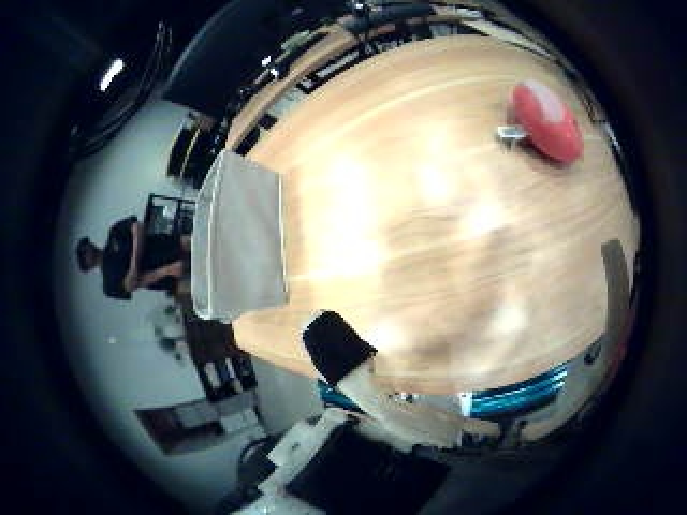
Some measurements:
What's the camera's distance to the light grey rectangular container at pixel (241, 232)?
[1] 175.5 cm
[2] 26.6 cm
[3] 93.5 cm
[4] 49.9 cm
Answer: 2
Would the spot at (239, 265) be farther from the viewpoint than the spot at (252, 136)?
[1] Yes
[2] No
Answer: 2
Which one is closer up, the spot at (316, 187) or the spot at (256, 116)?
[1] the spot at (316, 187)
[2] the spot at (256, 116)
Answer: 1
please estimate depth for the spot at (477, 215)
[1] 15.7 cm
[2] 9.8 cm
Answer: 1
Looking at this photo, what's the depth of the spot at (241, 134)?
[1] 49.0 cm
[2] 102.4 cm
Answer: 1
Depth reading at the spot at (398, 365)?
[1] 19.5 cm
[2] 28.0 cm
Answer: 1
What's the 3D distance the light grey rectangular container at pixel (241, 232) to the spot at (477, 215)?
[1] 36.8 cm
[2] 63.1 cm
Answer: 1
